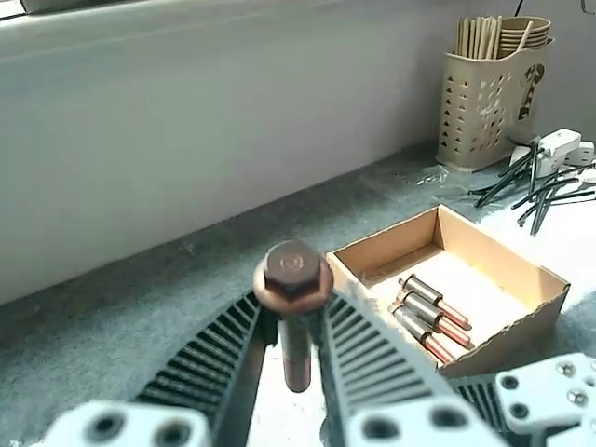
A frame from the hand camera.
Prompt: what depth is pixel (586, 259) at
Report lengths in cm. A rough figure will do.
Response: Approx. 45 centimeters.

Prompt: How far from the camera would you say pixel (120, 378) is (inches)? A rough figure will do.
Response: Approx. 15 inches.

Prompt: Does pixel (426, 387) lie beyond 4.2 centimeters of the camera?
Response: Yes.

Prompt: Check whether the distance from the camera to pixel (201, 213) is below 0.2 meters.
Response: No.

